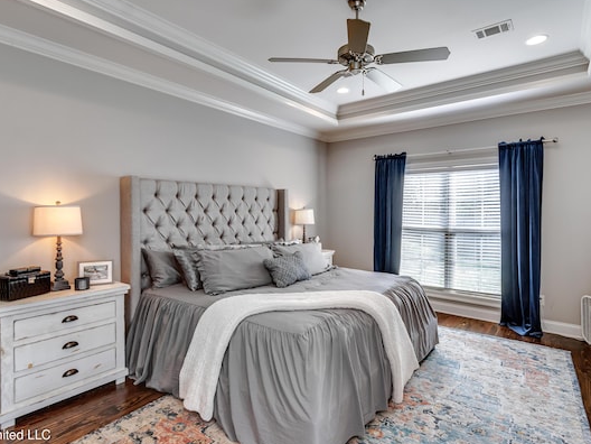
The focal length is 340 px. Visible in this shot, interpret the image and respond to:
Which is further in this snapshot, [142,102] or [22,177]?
[142,102]

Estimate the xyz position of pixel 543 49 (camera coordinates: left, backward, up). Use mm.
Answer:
(-2142, -2821, 1483)

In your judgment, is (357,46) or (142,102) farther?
(142,102)

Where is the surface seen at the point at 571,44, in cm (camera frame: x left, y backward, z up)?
(-230, -271, 148)

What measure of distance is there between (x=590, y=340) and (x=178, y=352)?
3847mm

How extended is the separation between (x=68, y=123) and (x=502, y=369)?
13.3 ft

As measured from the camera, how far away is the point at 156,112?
3.27 metres

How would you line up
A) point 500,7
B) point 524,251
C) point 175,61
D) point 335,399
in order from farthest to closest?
point 524,251 → point 175,61 → point 500,7 → point 335,399

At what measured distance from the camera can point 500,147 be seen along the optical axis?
3.81m

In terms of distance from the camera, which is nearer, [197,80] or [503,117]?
[197,80]

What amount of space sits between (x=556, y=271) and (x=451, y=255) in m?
1.13

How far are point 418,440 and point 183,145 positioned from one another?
3.16 metres

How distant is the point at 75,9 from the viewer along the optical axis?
214 cm

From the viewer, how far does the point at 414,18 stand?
2412 mm

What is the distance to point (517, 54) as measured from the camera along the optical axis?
2.92m

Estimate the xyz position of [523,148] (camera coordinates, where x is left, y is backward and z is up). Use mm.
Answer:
(-2541, -3660, 817)

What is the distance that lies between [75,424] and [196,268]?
1.23m

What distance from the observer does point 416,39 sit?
8.90 ft

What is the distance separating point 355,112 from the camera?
4405 millimetres

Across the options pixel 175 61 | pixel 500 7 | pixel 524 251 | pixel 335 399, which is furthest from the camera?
pixel 524 251

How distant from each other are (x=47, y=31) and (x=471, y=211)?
174 inches

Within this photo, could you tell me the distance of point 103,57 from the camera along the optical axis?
278 centimetres

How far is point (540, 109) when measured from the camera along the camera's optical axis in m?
3.58
